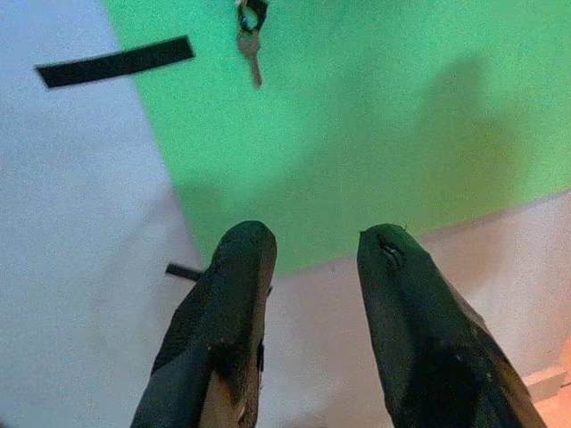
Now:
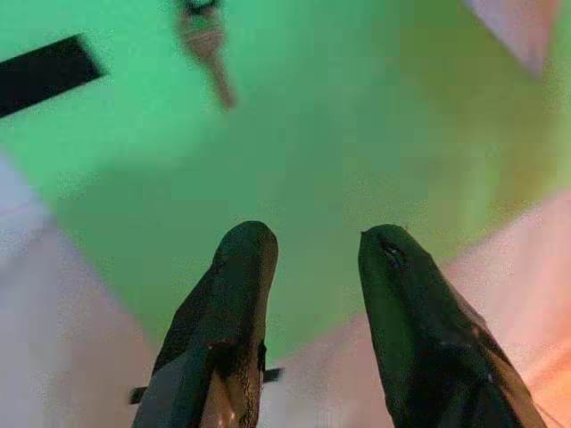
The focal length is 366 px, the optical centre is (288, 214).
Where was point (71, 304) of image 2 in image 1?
[157, 181]
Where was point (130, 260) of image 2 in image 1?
[194, 162]
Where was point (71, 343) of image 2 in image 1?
[152, 208]
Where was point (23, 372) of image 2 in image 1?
[124, 217]
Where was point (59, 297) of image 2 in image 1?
[152, 174]
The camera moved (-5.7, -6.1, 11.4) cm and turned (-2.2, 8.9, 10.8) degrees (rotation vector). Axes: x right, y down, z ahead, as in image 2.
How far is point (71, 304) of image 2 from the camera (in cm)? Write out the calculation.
Match in image 1: (157, 181)
Lens distortion: small
Corrected for the turn = (157, 181) rotated by (2.2, -8.9, -10.8) degrees = (83, 197)
Parallax in y = 197 - 304 = -107 px
Pixels from centre = 197 - 214 = -17 px
Depth = (focal length × move down - pixels from centre × move ahead) / parallax = (366 × (-6.1) - (-17) × 11.4) / (-107) = (-2232.6 - (-193.8)) / (-107) = -2038.8 / (-107) = 19.1 cm
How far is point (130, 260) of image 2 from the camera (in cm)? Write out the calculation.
Match in image 1: (194, 162)
Lens distortion: small
Corrected for the turn = (194, 162) rotated by (2.2, -8.9, -10.8) degrees = (120, 170)
Parallax in y = 170 - 260 = -90 px
Pixels from centre = 170 - 214 = -44 px
Depth = (focal length × move down - pixels from centre × move ahead) / parallax = (366 × (-6.1) - (-44) × 11.4) / (-90) = (-2232.6 - (-501.6)) / (-90) = -1731 / (-90) = 19.2 cm
